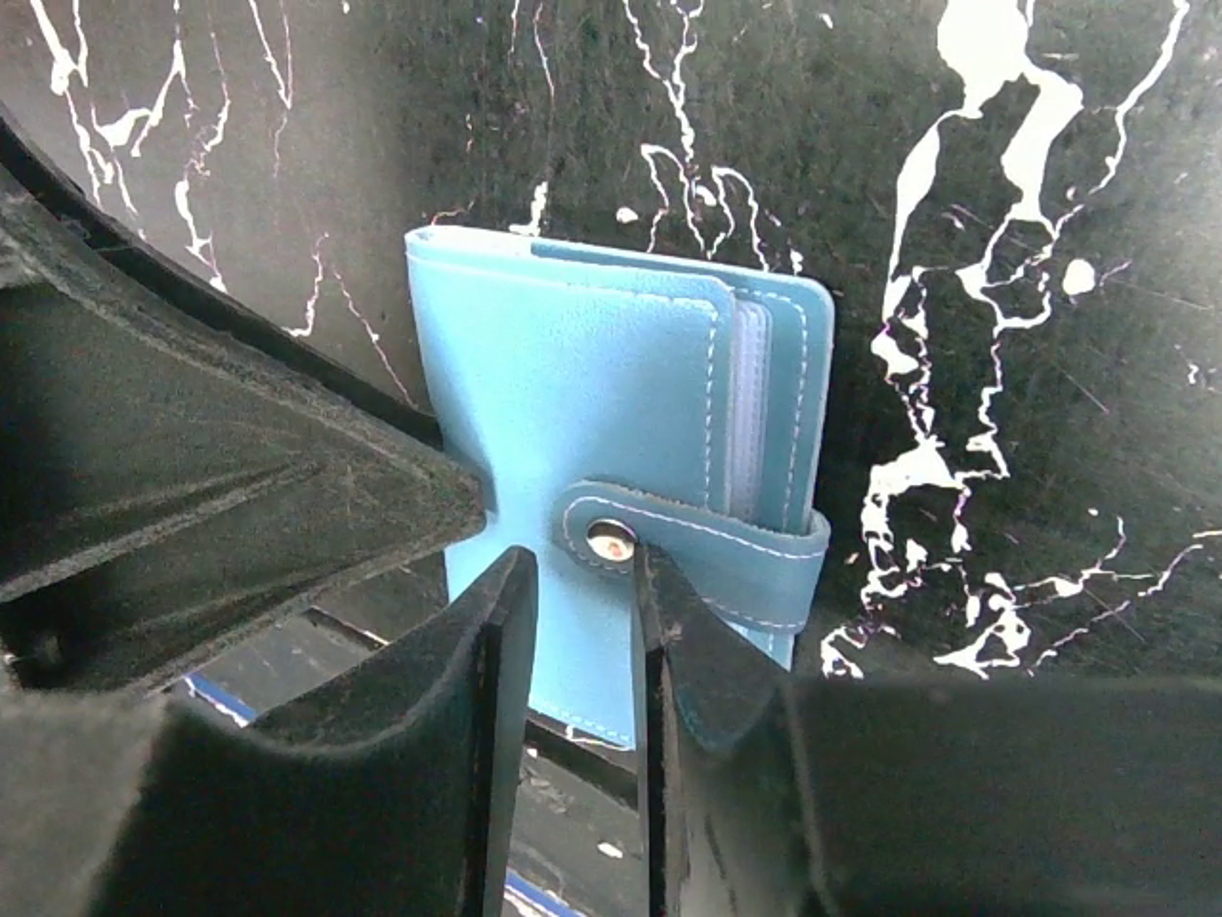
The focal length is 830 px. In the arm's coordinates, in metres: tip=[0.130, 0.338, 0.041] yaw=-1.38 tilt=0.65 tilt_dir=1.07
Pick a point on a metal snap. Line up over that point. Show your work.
Metal snap: at (611, 539)
Spot straight below the gripper: (596, 548)
Gap right in the picture ≈ 0.004 m
Gap up in the picture ≈ 0.002 m
Picture right, in the arm's axes = (cos(yaw), sin(yaw)) = (cos(-1.38), sin(-1.38)) = (0.190, -0.982)
Picture up, in the arm's axes = (-sin(yaw), cos(yaw)) = (0.982, 0.190)
Move = gap right * picture right + gap up * picture up = 0.004 * (0.190, -0.982) + 0.002 * (0.982, 0.190) = (0.003, -0.004) m
Target = tip + move = (0.130, 0.338) + (0.003, -0.004) = (0.133, 0.334) m
Distance to move = sqrt(0.003^2 + (-0.004)^2) = 0.005 m
Lined up before moving (within 0.02 m)? 0.005 < 0.02, so yes
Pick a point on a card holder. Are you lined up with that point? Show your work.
Card holder: at (629, 367)
Spot straight below the gripper: (596, 548)
Gap right in the picture ≈ 0.006 m
Gap up in the picture ≈ 0.036 m
Picture right, in the arm's axes = (cos(yaw), sin(yaw)) = (cos(-1.38), sin(-1.38)) = (0.190, -0.982)
Picture up, in the arm's axes = (-sin(yaw), cos(yaw)) = (0.982, 0.190)
Move = gap right * picture right + gap up * picture up = 0.006 * (0.190, -0.982) + 0.036 * (0.982, 0.190) = (0.036, 0.001) m
Target = tip + move = (0.130, 0.338) + (0.036, 0.001) = (0.166, 0.339) m
Distance to move = sqrt(0.036^2 + 0.001^2) = 0.036 m
Lined up (within 0.02 m)? 0.036 >= 0.02, so no
